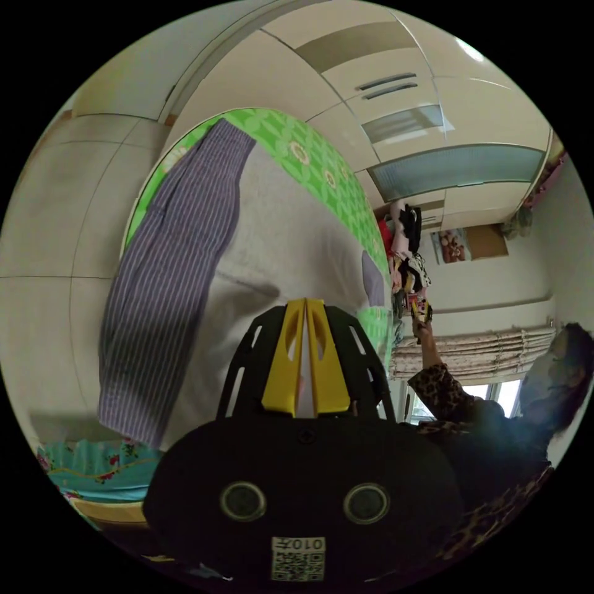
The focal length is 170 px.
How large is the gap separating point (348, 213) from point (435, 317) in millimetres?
2274

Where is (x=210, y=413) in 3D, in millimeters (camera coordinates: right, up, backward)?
(-89, -112, -142)

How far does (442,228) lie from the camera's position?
1.554 m

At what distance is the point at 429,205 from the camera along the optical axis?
1.142 m

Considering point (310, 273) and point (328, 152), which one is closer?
point (310, 273)

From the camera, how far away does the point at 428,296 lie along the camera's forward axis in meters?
2.027

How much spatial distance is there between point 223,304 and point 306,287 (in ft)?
0.496

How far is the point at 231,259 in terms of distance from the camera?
0.588 feet

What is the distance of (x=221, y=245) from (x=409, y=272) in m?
2.094

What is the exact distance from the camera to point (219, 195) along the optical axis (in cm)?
16.3

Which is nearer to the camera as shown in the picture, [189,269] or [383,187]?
[189,269]

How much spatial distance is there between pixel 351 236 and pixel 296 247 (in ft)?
0.934

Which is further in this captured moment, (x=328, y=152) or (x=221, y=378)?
(x=328, y=152)

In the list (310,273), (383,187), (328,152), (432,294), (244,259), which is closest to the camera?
(244,259)

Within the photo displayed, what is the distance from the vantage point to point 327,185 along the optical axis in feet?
1.305

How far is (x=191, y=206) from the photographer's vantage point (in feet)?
0.453

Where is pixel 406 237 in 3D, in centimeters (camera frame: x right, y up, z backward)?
(84.4, 50.5, -114.9)

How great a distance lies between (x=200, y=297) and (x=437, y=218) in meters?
2.129

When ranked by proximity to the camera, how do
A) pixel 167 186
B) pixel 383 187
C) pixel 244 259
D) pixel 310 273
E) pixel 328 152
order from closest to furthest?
pixel 167 186
pixel 244 259
pixel 310 273
pixel 328 152
pixel 383 187

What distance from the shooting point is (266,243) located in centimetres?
22.3

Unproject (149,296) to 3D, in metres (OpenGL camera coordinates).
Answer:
(-0.124, 0.005, -0.112)

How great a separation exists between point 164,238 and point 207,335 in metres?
0.099

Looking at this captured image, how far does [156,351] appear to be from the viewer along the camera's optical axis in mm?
113
